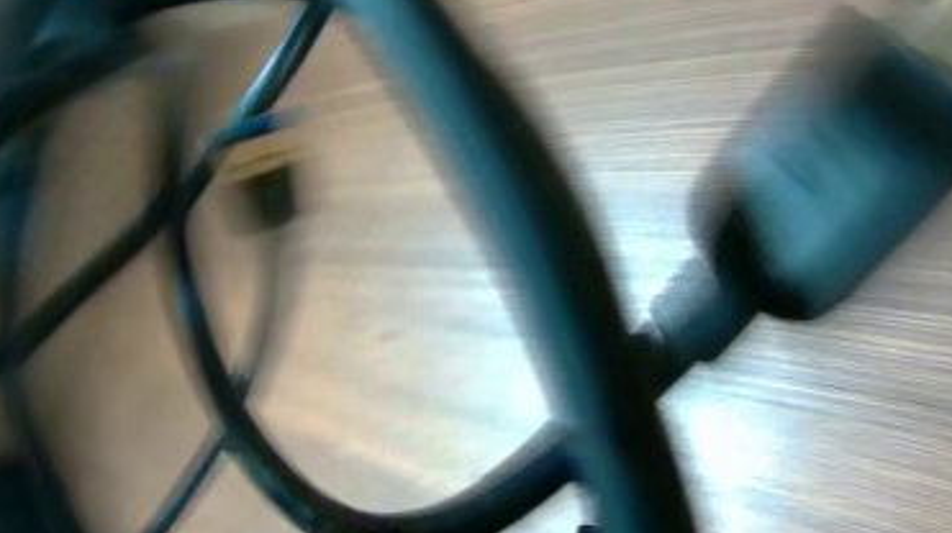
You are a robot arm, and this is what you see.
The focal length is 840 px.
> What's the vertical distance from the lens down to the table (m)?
about 0.373 metres
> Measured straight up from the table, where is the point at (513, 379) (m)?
about 0.000 metres
